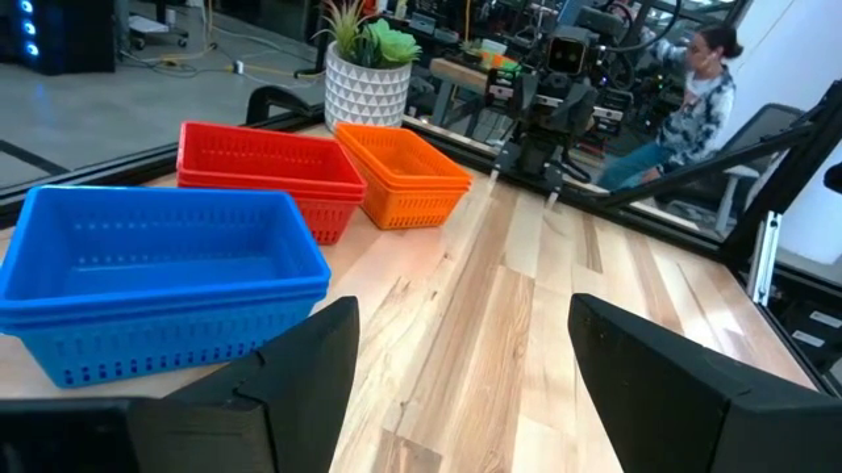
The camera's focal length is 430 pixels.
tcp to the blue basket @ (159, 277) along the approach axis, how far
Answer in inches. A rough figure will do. Approx. 7in
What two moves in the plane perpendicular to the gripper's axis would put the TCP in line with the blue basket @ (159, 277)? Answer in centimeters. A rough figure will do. 20cm to the left, 7cm down
